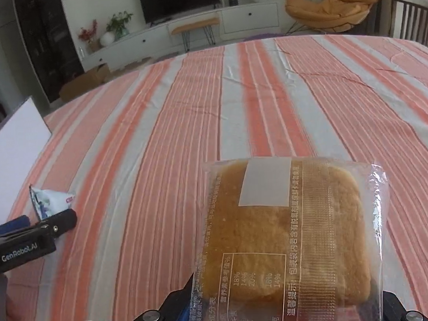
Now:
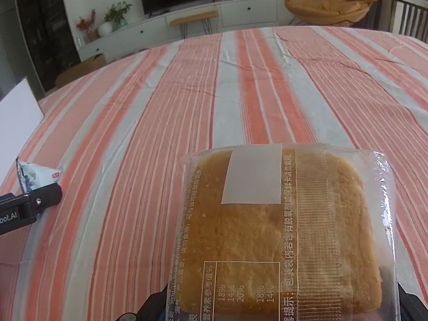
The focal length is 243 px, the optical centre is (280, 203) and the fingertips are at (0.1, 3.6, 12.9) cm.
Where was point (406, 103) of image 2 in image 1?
[407, 117]
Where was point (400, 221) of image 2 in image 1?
[398, 240]
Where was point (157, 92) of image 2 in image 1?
[164, 113]
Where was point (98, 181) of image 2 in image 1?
[113, 204]
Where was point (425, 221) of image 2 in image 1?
[422, 241]
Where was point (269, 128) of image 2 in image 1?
[274, 152]
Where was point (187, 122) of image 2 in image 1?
[195, 145]
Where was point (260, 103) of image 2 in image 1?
[264, 125]
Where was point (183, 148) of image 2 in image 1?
[193, 172]
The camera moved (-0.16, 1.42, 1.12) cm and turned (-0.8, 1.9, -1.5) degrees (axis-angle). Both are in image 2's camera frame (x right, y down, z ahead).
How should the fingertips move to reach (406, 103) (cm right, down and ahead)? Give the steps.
Match in image 1: (407, 117)
Lens distortion: too large to triangulate
Depth ≈ 22.3 cm
Right of the camera ≈ 13.7 cm
Down from the camera ≈ -11.0 cm
From the fingertips = (right, down, depth) − fingertips = (13.7, -11.0, 22.3) − (0.1, 3.6, 12.9) = (13.6, -14.6, 9.4) cm
Between the fingers? no
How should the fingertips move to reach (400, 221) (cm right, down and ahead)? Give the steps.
Match in image 1: (398, 240)
Lens distortion: too large to triangulate
Depth ≈ 13.6 cm
Right of the camera ≈ 7.4 cm
Down from the camera ≈ 1.1 cm
From the fingertips = (right, down, depth) − fingertips = (7.4, 1.1, 13.6) − (0.1, 3.6, 12.9) = (7.3, -2.5, 0.7) cm
Between the fingers? no
